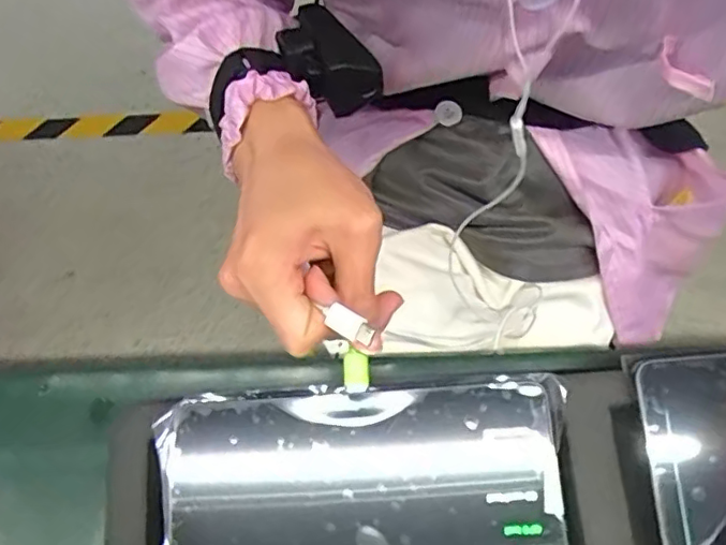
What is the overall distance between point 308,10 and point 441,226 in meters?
0.18

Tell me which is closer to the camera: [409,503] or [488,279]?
[409,503]

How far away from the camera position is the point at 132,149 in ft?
3.79

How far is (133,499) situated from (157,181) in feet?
3.13

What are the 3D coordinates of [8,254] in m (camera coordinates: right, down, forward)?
(-0.669, -0.033, 1.184)

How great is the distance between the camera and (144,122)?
1190 mm

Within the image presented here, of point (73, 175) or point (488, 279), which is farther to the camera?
point (73, 175)

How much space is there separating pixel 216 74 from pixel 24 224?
1004mm

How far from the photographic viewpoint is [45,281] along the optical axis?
109.8 cm

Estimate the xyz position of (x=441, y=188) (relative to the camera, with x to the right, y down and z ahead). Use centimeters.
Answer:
(5.4, -5.9, 43.7)

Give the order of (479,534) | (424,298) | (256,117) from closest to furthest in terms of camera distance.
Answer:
1. (479,534)
2. (256,117)
3. (424,298)

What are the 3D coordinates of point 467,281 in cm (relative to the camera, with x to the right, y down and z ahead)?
(7.7, 0.7, 46.7)

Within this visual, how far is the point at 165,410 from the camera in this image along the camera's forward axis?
28.9 centimetres

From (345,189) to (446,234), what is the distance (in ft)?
0.66

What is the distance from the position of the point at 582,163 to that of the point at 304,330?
11.07 inches

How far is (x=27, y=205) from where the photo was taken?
1.21 meters

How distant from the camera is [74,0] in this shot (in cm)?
125.5

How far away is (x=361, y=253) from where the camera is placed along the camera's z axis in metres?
0.27

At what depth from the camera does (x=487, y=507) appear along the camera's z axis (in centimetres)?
26.6

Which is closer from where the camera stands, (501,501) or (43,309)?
(501,501)

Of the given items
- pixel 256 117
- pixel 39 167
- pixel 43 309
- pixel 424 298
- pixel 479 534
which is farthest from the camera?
pixel 39 167

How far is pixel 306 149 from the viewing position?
0.29 m

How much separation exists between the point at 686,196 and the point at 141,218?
904 millimetres
